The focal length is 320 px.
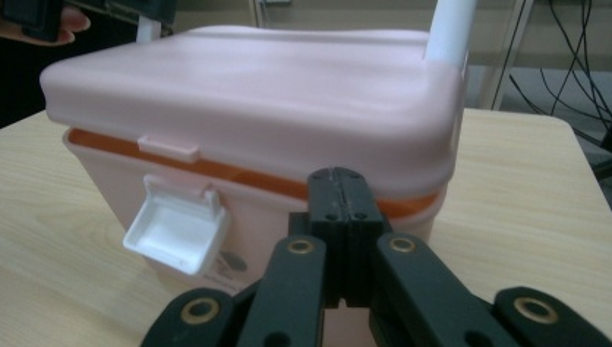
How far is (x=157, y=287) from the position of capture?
0.245m

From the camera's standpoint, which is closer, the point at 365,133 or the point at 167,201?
the point at 365,133

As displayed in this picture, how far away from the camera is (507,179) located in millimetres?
315

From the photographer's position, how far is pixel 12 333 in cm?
22.4

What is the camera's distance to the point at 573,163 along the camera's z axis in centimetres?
32.6

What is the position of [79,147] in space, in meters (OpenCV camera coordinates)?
(-0.123, -0.014, 0.171)

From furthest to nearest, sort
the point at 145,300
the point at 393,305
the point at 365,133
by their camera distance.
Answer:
the point at 145,300
the point at 365,133
the point at 393,305

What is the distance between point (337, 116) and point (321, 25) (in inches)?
62.59

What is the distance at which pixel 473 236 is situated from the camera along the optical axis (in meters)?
0.262

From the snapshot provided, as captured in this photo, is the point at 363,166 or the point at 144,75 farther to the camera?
the point at 144,75

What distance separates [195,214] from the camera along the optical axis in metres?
0.145

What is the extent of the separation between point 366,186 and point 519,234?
0.781 ft

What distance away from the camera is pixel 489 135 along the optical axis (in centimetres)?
37.9

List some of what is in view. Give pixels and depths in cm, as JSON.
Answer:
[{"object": "latch", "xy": [177, 232], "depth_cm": 14.4}]

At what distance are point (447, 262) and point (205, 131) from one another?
212mm

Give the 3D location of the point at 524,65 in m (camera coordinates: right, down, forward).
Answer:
(0.897, -0.444, 1.296)

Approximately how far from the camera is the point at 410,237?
0.072m

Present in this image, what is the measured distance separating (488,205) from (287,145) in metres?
0.259
